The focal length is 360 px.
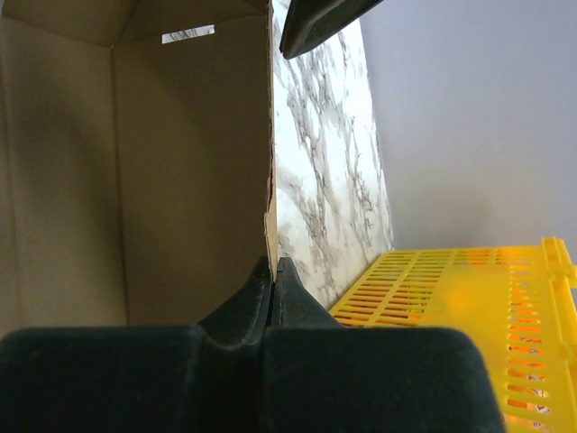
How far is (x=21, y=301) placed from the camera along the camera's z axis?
14.9cm

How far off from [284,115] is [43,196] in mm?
220

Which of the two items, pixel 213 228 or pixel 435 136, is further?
pixel 435 136

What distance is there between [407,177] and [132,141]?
483 millimetres

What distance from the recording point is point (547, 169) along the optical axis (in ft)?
1.546

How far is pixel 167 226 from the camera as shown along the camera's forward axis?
17.3 centimetres

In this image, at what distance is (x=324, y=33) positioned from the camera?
118 millimetres

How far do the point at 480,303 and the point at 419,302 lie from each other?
0.059 m

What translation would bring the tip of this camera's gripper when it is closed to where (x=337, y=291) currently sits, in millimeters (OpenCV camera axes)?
(65, 73, 299)

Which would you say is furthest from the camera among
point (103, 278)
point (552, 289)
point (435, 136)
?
point (435, 136)

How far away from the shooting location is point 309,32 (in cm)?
11.2

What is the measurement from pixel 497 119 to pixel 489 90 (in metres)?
0.040

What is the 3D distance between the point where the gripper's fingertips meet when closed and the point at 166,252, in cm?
6.1

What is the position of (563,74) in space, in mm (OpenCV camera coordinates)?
(320, -168, 410)

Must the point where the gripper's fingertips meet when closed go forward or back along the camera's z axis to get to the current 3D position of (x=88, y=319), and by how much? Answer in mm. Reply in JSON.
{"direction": "forward", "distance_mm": 26}

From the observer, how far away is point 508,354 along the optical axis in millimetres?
269

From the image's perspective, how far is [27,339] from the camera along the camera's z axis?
3.4 cm

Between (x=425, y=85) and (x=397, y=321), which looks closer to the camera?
(x=397, y=321)

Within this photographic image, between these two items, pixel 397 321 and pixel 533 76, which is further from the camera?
pixel 533 76

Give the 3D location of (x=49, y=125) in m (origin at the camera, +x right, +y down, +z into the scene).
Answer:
(-0.108, -0.041, 0.156)

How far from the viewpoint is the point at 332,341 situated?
0.033 m

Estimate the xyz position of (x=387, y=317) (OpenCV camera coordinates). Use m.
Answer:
(0.100, 0.103, 0.366)

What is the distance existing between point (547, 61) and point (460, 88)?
96mm

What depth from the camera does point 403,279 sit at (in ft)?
1.489

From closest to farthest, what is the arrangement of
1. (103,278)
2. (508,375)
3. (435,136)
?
1. (103,278)
2. (508,375)
3. (435,136)

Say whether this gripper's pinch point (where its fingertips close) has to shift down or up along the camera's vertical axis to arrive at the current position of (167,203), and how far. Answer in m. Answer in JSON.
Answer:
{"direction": "up", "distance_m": 0.027}

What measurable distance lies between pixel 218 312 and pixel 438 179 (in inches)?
21.12
